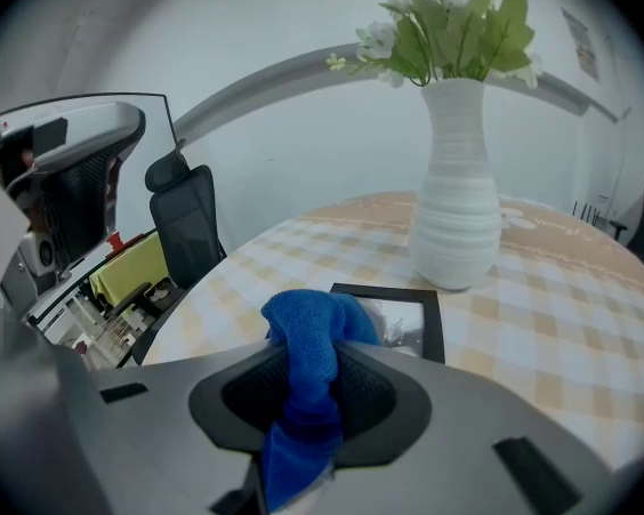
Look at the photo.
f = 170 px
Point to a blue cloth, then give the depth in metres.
(307, 363), 0.09 meters

